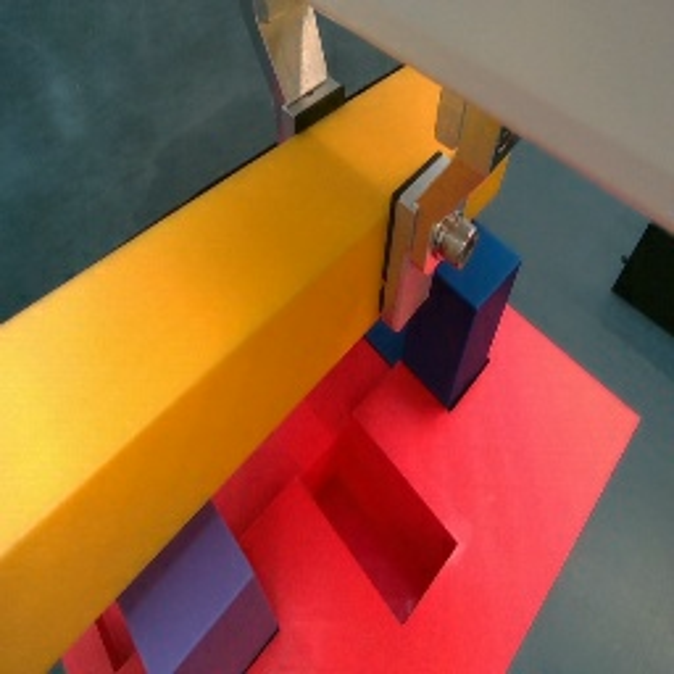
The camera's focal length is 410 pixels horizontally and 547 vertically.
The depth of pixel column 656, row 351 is 0.27 m.
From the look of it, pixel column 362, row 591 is 0.16 m from the camera.
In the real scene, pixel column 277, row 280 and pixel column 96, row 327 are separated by 0.04 m, point to point.
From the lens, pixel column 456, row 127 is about 0.10 m away.
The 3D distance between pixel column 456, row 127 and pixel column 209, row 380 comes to 0.07 m.
